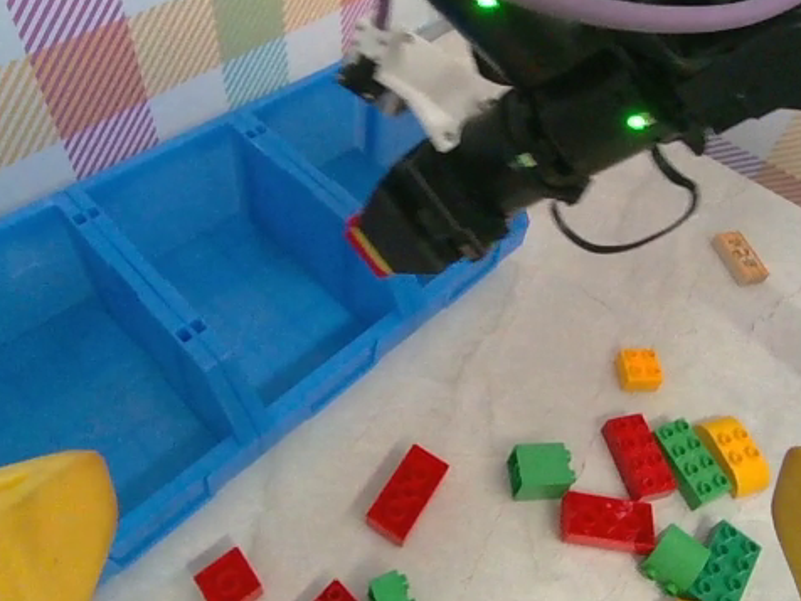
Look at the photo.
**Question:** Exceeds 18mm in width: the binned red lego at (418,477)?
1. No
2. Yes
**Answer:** 2

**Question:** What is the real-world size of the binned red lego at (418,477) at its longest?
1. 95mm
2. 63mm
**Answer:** 2

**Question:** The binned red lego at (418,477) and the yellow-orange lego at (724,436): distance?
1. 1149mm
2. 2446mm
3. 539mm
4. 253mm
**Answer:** 4

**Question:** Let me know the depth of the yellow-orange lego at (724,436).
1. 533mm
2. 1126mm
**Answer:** 1

